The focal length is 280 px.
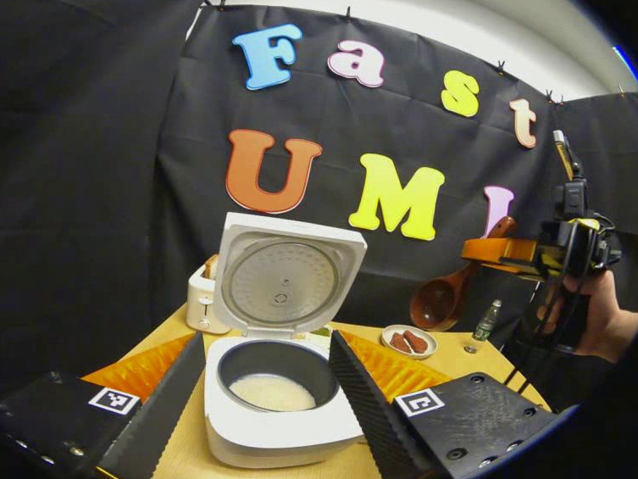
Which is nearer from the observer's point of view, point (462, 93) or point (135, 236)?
point (135, 236)

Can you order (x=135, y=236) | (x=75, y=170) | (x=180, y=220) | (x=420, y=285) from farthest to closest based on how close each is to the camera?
(x=420, y=285)
(x=180, y=220)
(x=135, y=236)
(x=75, y=170)

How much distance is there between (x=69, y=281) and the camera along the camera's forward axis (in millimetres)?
488

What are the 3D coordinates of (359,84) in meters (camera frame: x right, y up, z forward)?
(0.169, 0.620, 0.815)

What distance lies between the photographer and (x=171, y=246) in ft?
2.775

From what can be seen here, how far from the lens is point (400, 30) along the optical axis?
0.748 metres

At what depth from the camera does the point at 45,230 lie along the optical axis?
392 millimetres

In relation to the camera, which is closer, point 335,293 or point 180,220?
point 335,293

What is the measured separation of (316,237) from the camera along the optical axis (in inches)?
15.78

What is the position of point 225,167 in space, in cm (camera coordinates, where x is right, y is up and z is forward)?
(-30.1, 26.7, 81.5)

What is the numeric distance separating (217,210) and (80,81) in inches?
25.02

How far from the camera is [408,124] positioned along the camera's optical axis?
86.9cm

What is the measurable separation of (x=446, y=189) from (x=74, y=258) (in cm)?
125.3

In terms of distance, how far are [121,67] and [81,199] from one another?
1.421 feet

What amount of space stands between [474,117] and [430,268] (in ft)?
2.360

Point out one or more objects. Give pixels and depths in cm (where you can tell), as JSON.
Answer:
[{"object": "wooden spoon", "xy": [441, 301]}, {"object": "white toaster", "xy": [202, 302], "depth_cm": 56.0}, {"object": "white rice cooker", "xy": [280, 414]}]

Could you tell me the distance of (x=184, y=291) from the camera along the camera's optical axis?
0.893m

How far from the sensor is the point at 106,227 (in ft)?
1.922
